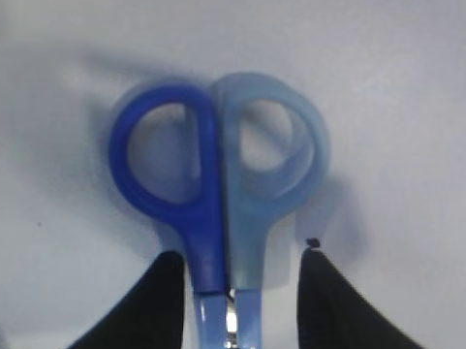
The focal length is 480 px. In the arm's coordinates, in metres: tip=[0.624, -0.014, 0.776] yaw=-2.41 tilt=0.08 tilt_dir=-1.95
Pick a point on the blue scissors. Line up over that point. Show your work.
Blue scissors: pixel (224, 226)
Spot straight below the gripper: (242, 277)
Gap right in the picture ≈ -0.004 m
Gap up in the picture ≈ 0.014 m
Picture right, in the arm's axes = (cos(yaw), sin(yaw)) = (cos(-2.41), sin(-2.41)) = (-0.744, -0.668)
Picture up, in the arm's axes = (-sin(yaw), cos(yaw)) = (0.668, -0.744)
Move = gap right × picture right + gap up × picture up = -0.004 × (-0.744, -0.668) + 0.014 × (0.668, -0.744) = (0.012, -0.008) m
Goal = tip + move = (0.624, -0.014) + (0.012, -0.008) = (0.636, -0.022) m
Length of the move = √(0.012² + (-0.008)²) = 0.014 m
Already lined up (within 0.02 m)? 0.014 < 0.02, so yes
